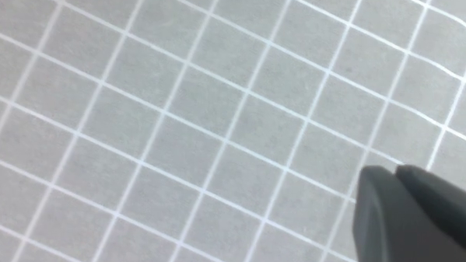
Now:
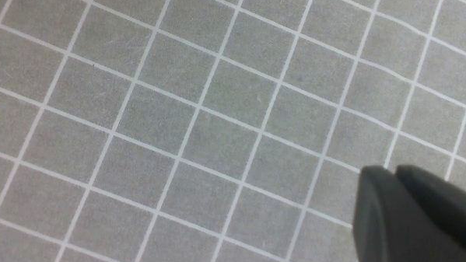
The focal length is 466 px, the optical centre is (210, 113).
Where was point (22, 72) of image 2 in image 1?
[83, 50]
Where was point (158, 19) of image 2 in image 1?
[212, 3]
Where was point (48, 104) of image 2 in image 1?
[106, 81]
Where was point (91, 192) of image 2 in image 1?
[143, 167]
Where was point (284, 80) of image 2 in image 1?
[332, 70]
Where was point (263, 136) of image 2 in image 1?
[309, 124]
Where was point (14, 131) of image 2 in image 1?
[73, 105]
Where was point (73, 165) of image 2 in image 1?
[126, 141]
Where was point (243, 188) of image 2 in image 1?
[287, 174]
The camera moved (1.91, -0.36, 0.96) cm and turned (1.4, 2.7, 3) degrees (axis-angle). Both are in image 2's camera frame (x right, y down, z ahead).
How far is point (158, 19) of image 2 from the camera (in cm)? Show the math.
Match in image 1: (212, 3)
Lens distortion: small
With the camera's turn undone = (212, 3) rotated by (-1.4, -2.7, -3) degrees = (185, 15)
Disparity in x = 185 − 158 = 27 px
Pixels from centre = 185 − 210 = -25 px
Depth = (focal length × move right − pixels from centre × move ahead) / disparity = (466 × 1.91 − (-25) × 0.96) / 27 = (890.06 − (-24)) / 27 = 914.06 / 27 = 33.9 cm
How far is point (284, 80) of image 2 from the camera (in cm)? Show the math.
Match in image 1: (332, 70)
Lens distortion: small
With the camera's turn undone = (332, 70) rotated by (-1.4, -2.7, -3) degrees = (307, 76)
Disparity in x = 307 − 284 = 23 px
Pixels from centre = 307 − 210 = 97 px
Depth = (focal length × move right − pixels from centre × move ahead) / disparity = (466 × 1.91 − 97 × 0.96) / 23 = (890.06 − 93.12) / 23 = 796.94 / 23 = 34.6 cm
